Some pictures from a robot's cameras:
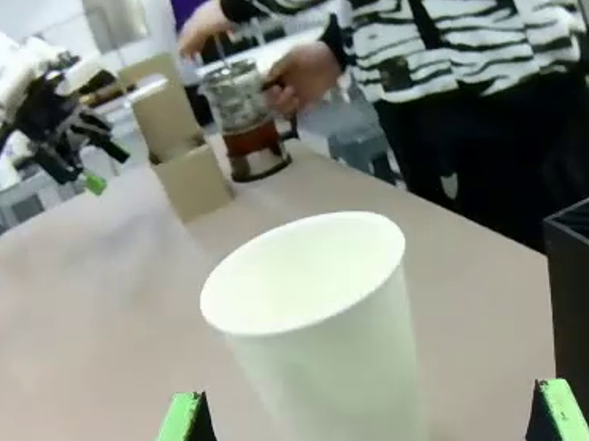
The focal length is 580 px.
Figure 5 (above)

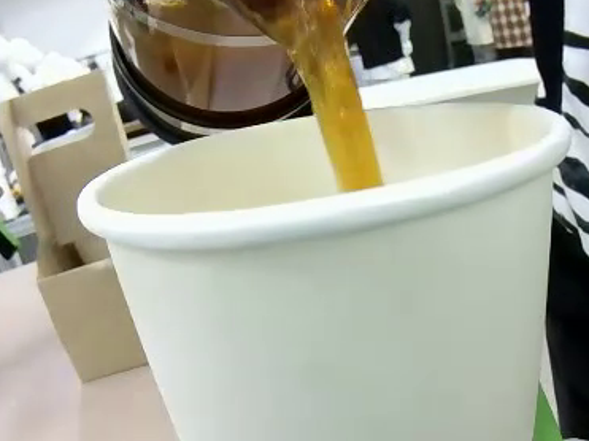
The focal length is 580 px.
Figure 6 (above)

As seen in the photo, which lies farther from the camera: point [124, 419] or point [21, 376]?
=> point [21, 376]
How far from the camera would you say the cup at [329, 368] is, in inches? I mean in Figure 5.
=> 8.1 inches
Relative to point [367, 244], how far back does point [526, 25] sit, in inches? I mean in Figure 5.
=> 12.1 inches
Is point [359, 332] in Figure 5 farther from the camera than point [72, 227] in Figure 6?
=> no
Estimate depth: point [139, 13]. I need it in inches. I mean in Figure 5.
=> 239.8 inches
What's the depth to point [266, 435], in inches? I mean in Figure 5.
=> 15.0 inches
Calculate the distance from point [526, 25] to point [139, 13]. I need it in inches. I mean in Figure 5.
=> 246.2 inches
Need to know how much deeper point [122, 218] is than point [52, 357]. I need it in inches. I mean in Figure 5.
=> 13.3 inches
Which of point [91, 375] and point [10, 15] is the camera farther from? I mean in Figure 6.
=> point [10, 15]
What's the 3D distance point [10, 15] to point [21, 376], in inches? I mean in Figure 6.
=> 246.7 inches
